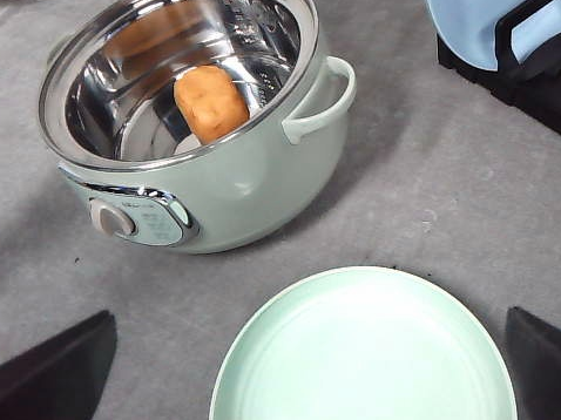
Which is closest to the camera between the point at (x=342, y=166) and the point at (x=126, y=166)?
The point at (x=126, y=166)
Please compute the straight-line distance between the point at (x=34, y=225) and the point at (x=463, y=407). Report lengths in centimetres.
44.4 cm
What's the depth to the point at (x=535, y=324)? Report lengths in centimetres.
10.9 cm
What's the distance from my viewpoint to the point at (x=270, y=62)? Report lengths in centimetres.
49.9 cm
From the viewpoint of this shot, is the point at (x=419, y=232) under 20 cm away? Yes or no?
No
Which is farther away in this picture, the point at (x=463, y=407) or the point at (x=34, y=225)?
The point at (x=34, y=225)
